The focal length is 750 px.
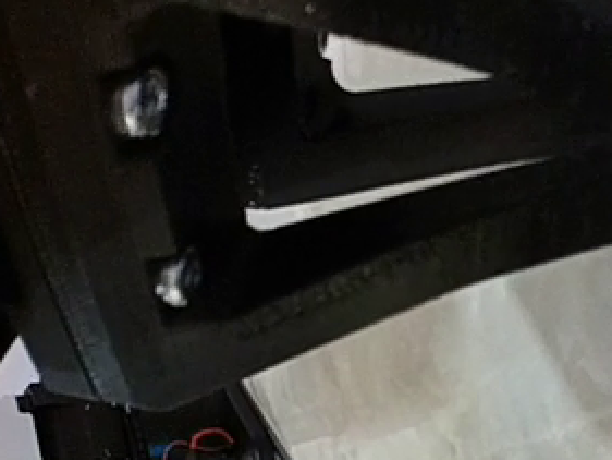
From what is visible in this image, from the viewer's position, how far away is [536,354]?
0.141 meters

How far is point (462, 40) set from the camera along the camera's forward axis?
0.065m

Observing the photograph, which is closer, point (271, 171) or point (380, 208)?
point (380, 208)

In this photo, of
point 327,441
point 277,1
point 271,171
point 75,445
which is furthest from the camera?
point 75,445

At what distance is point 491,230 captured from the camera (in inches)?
3.19

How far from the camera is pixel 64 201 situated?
0.068 m

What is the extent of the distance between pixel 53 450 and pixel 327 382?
23.2cm

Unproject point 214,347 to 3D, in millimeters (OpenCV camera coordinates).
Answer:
(-11, 13, 85)

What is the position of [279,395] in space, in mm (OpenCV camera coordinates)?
(-14, 82, 367)

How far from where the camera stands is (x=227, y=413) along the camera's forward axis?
46.2 cm

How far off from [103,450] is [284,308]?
40.3cm

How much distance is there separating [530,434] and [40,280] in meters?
0.109

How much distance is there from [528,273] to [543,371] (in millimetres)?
20

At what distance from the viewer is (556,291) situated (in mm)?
132

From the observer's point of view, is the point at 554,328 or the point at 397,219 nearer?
the point at 397,219

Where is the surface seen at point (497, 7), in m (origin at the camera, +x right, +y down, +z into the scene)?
(0.016, -0.020, 0.063)

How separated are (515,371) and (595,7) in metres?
0.101

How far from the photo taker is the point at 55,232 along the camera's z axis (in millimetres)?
72

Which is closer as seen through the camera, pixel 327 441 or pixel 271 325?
pixel 271 325

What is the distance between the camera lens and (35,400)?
0.439 m

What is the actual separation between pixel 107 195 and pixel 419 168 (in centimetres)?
5.9

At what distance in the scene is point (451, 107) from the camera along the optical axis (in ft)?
0.371

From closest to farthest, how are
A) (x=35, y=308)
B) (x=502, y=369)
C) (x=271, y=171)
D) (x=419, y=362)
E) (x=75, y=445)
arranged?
(x=35, y=308)
(x=271, y=171)
(x=502, y=369)
(x=419, y=362)
(x=75, y=445)
